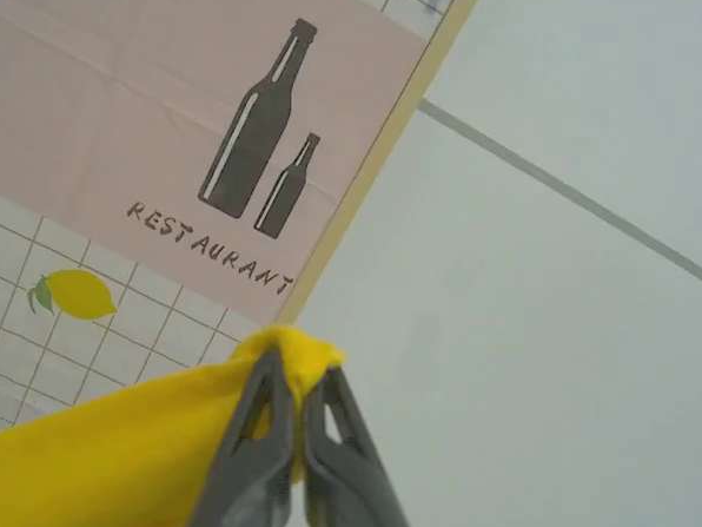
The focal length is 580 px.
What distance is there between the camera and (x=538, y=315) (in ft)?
2.717

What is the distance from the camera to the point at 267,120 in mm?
544

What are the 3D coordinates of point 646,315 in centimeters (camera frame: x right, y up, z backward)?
(40.6, -7.4, -85.1)

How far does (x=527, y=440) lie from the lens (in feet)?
2.888

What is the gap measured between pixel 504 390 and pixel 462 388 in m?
0.062

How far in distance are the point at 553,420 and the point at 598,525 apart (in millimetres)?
221

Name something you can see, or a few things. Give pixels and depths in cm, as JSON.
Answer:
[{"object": "plain white wall", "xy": [644, 362], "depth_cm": 87.1}]

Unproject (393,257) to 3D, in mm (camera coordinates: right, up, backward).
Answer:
(56, 6, -778)

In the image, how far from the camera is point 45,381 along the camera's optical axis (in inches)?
22.73

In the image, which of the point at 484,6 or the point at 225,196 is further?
the point at 484,6

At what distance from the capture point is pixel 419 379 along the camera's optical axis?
830 mm

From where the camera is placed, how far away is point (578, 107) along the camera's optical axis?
0.763 metres

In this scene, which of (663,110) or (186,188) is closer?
(186,188)

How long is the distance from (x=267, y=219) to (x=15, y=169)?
0.243 metres

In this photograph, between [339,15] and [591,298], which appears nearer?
[339,15]

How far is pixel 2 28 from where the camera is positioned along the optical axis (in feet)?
1.613

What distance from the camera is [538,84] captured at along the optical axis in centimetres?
74.8

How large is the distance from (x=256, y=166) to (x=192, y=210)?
7.4cm
